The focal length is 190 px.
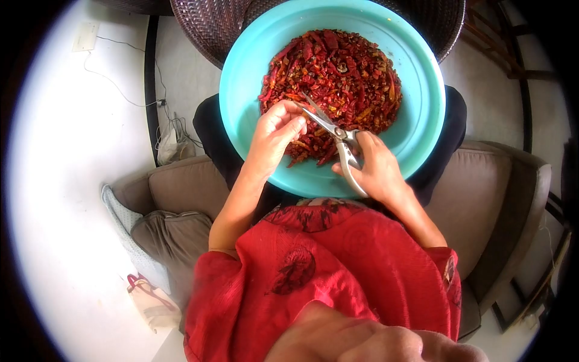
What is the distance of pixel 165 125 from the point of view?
873mm

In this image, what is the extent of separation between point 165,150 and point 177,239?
1.578ft

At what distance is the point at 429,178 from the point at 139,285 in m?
1.302

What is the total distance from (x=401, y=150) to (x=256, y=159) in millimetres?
272

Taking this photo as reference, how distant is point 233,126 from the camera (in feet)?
0.922

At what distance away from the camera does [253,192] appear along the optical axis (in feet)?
0.967

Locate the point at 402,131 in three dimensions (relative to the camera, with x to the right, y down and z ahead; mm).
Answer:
(216, -106, 313)

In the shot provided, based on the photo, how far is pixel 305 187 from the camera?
1.188 ft

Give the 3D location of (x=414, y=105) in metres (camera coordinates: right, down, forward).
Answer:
(0.220, -0.144, 0.263)

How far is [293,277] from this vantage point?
0.219 meters

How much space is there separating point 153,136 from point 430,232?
52.88 inches

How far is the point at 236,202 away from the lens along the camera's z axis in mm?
306

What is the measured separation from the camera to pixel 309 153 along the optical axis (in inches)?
14.82

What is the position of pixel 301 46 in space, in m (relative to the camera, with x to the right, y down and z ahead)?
(0.014, -0.238, 0.255)

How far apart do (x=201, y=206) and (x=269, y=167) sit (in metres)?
0.401

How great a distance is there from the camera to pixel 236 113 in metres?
0.280

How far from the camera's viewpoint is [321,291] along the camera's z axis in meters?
0.188

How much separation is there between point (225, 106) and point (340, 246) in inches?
10.89
